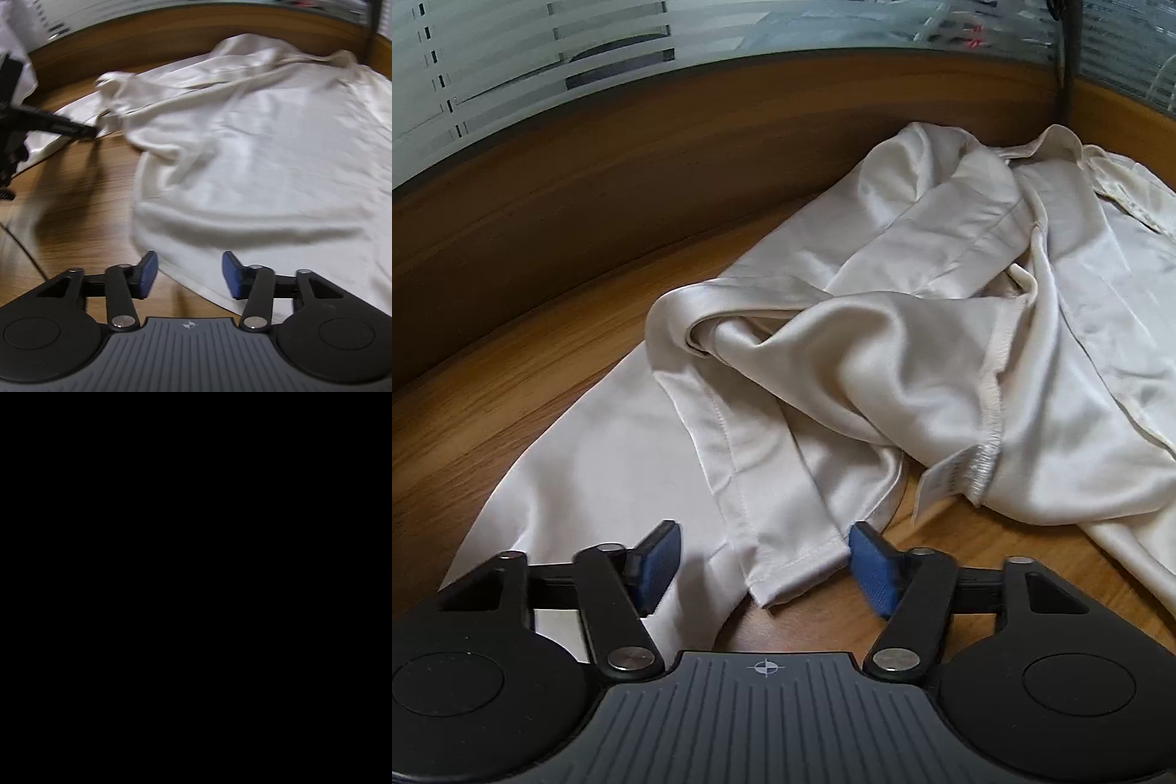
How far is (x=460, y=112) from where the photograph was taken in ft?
0.640

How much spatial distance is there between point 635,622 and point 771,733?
0.108 ft

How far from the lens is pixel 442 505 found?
180mm

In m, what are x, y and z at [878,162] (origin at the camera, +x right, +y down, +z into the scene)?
(0.085, -0.204, 0.357)

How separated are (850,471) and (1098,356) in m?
0.181

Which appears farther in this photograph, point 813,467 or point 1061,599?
point 813,467

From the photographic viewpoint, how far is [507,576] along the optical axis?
73mm

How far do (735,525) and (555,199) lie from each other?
0.246 meters

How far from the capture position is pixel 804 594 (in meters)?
0.154

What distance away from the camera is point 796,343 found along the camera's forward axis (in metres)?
0.167

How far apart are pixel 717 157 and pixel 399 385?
299 millimetres

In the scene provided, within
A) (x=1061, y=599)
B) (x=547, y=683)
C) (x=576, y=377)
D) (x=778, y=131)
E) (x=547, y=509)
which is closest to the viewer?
(x=547, y=683)

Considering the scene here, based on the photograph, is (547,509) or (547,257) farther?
(547,257)

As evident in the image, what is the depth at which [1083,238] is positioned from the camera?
323 millimetres

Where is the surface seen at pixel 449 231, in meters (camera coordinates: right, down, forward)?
(-0.220, -0.111, 0.225)

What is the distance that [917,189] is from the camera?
1.051 ft

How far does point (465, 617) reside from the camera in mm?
57

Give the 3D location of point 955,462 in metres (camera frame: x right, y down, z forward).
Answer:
(0.063, 0.025, 0.156)

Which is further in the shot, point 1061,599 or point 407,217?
point 407,217

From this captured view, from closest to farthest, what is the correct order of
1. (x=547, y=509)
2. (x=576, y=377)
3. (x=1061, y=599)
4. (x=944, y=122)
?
(x=1061, y=599) < (x=547, y=509) < (x=576, y=377) < (x=944, y=122)

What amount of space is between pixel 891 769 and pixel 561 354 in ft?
0.883

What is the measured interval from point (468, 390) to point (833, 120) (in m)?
0.355

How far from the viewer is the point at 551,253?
28.0 cm
